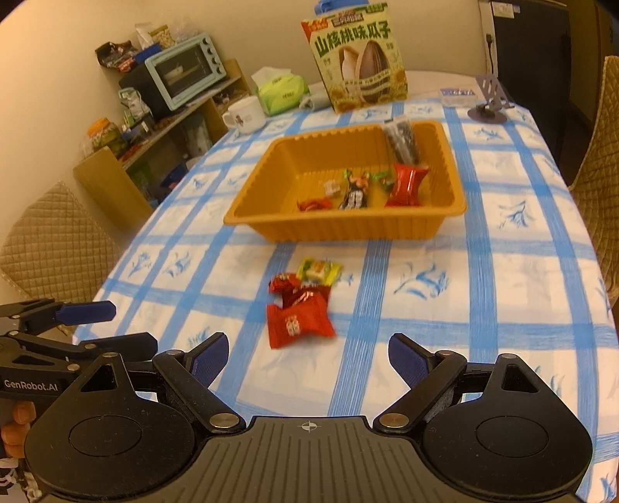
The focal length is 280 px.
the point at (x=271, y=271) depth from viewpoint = 36 cm.
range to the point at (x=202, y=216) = 50 cm.
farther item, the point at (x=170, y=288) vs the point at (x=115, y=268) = The point at (x=115, y=268).
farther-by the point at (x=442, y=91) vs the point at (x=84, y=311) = 32 cm.
